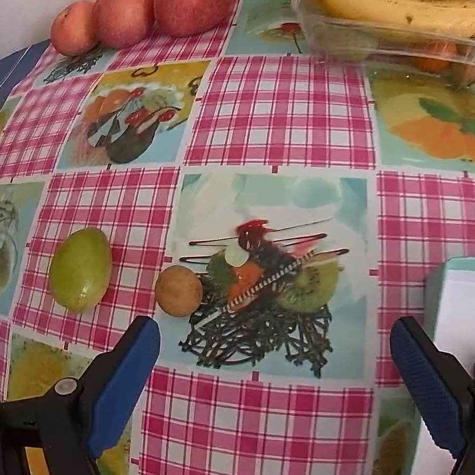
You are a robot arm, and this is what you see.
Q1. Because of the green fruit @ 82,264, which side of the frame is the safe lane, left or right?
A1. right

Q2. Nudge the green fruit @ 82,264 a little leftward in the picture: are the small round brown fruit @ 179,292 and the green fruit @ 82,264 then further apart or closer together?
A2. further apart

